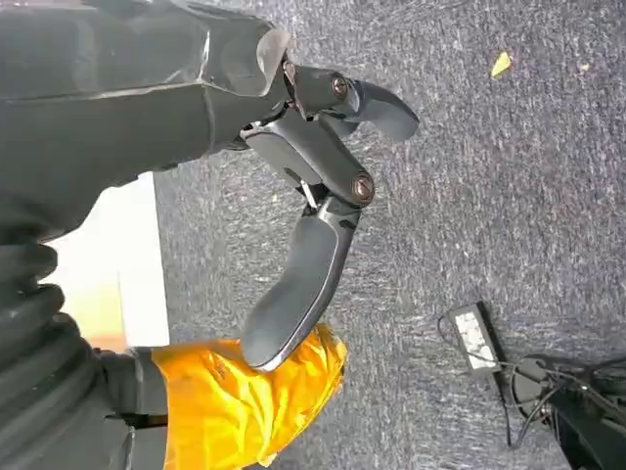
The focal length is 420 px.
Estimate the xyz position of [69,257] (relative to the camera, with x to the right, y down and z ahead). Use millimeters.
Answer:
(-633, 58, 1148)

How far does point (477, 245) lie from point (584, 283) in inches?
6.27

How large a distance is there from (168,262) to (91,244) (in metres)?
0.212

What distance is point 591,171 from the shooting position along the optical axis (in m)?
0.531

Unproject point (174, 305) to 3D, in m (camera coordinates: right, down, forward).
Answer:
(-0.414, 0.215, 1.301)

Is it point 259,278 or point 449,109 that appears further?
point 259,278

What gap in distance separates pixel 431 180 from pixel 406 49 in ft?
0.761

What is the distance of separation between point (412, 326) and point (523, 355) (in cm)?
19.2

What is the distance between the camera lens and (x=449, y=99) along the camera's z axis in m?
0.662

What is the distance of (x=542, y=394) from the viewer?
569mm

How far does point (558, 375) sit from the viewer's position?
55.7 cm

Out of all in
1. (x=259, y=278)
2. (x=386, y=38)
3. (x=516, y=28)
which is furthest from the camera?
(x=259, y=278)

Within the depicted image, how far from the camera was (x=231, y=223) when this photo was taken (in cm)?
108.4

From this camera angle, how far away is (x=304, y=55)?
0.868 meters

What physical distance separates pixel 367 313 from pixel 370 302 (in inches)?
0.98

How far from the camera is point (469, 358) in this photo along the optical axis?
0.651 meters

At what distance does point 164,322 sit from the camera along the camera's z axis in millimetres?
1327

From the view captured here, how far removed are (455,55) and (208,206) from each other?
733mm

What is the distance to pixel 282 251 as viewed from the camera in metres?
0.966

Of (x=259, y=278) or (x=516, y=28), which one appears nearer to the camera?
(x=516, y=28)

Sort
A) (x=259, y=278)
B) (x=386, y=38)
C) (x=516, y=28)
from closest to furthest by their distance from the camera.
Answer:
(x=516, y=28) < (x=386, y=38) < (x=259, y=278)

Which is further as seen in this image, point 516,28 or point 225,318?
point 225,318

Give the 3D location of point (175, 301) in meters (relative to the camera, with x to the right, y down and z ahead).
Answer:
(-0.409, 0.199, 1.294)
